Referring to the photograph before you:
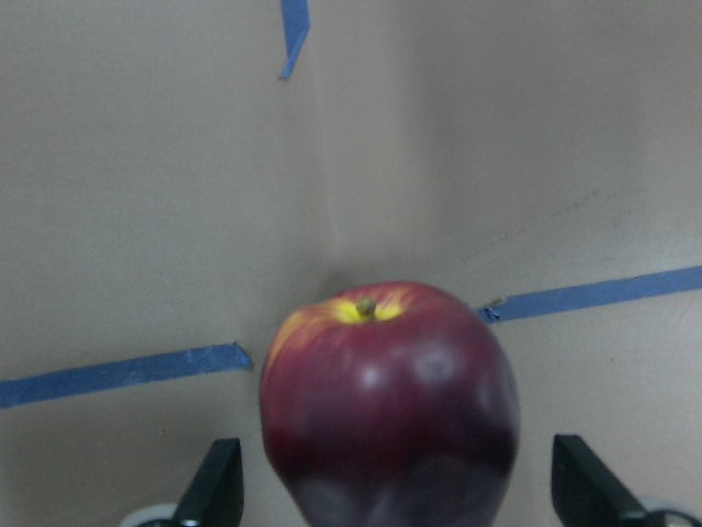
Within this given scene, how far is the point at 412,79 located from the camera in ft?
0.643

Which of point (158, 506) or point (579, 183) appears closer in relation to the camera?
point (158, 506)

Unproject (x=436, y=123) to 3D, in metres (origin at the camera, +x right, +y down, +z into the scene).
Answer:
(0.032, -0.055, 0.198)

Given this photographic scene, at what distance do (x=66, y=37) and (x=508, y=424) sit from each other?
0.207m

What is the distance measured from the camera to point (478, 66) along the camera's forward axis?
0.654ft

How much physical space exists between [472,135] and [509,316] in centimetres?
7.4

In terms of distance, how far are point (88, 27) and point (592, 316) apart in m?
0.223

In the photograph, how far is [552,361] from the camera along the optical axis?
21.1cm

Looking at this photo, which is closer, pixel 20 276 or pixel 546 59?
pixel 20 276

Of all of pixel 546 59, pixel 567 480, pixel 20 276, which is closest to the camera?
pixel 567 480

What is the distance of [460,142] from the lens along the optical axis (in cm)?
20.0

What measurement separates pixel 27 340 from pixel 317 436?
0.112 metres

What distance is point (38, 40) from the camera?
177 millimetres

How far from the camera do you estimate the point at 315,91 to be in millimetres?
191

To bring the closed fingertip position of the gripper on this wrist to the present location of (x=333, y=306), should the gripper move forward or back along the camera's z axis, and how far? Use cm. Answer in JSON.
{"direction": "forward", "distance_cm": 2.3}

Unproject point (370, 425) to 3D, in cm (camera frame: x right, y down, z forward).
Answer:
(0.5, 4.8, 15.2)

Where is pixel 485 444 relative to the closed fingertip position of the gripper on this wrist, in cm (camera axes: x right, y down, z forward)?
(3.1, 0.2, 0.9)

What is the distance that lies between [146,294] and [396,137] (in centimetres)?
11.1

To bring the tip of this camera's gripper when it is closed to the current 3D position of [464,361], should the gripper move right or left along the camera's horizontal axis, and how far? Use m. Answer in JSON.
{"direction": "right", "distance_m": 0.024}

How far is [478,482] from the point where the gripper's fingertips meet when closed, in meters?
0.035

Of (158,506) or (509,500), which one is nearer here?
(158,506)

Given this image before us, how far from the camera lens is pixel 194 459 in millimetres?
193

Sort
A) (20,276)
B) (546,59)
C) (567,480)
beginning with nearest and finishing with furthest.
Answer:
(567,480) < (20,276) < (546,59)

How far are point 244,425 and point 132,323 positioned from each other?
5.7 centimetres

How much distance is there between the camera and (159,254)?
0.186 metres

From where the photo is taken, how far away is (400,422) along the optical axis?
153mm

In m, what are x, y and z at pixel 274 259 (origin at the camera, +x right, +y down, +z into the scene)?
(-0.030, -0.002, 0.192)
